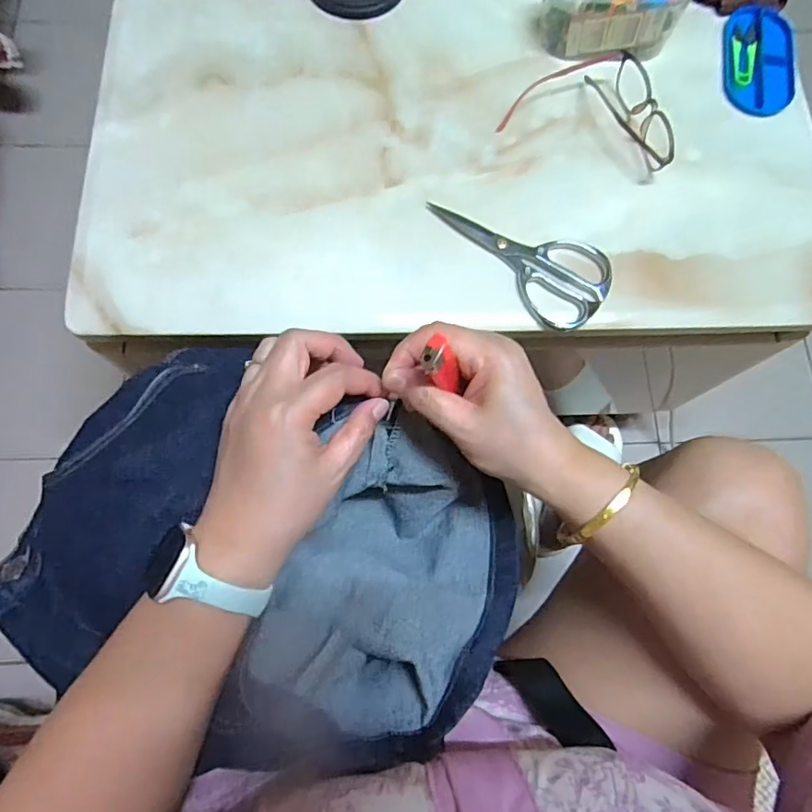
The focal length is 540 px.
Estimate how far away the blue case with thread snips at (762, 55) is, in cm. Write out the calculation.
Edge pixels: (758, 6), (758, 117)
Actual span ≈ 11.9 cm
Span in pixels = 117 - 6 = 111 px
Depth = focal length × actual span / span in pixels = 540 × 11.9 / 111 = 57.9 cm
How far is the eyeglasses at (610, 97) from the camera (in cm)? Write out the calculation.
Edge pixels: (511, 105), (675, 152)
Actual span ≈ 17.1 cm
Span in pixels = √((675 - 511)² + (152 - 105)²) = 171 px
Depth = focal length × actual span / span in pixels = 540 × 17.1 / 171 = 54.0 cm
